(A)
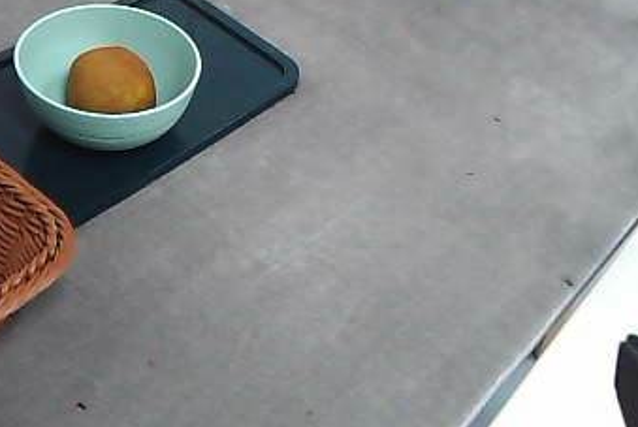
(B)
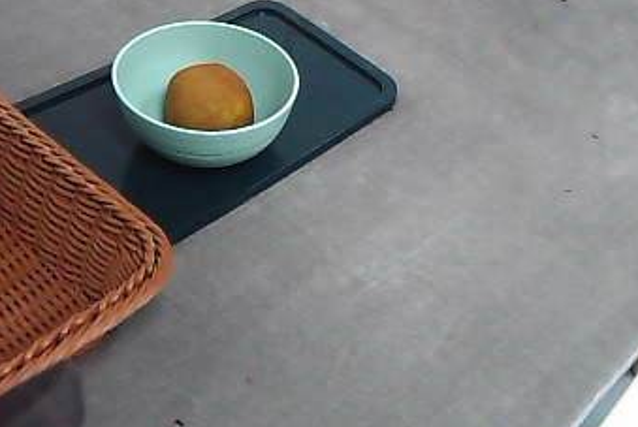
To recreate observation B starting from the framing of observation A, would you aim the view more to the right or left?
left
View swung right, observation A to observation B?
no
